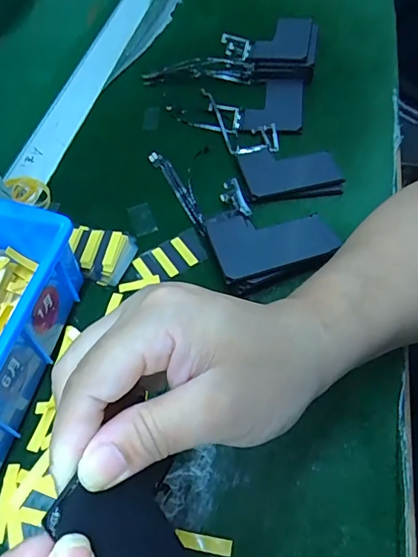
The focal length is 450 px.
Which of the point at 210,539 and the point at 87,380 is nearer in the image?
the point at 87,380

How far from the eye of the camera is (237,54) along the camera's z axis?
46.9cm

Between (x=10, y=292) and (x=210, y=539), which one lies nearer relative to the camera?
(x=210, y=539)

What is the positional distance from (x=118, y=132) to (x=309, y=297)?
310 millimetres

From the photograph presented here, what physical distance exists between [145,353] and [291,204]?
0.805 feet

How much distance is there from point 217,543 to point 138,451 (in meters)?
0.112

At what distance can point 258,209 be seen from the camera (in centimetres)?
36.3

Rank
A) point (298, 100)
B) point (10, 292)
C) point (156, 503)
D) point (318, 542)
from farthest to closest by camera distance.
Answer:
point (298, 100)
point (10, 292)
point (318, 542)
point (156, 503)

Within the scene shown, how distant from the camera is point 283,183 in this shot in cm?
36.6

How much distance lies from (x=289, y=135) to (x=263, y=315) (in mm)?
285

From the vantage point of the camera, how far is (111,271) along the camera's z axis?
32.6 cm

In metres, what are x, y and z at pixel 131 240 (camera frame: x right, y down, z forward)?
(-0.059, -0.028, 0.340)

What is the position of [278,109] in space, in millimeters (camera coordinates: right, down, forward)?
(64, -157, 423)

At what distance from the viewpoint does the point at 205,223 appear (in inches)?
13.23

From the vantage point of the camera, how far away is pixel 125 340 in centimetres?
15.5

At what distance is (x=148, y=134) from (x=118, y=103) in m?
0.054

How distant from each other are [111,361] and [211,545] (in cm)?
13.7

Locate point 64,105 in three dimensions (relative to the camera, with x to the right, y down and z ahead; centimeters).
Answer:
(-15.2, -18.3, 47.7)

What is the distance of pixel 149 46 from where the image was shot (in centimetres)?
52.0

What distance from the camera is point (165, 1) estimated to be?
58.2 cm

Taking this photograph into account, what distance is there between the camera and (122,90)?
18.34 inches

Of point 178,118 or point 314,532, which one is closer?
point 314,532

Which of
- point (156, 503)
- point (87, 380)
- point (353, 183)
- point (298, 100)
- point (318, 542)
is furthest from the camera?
point (298, 100)
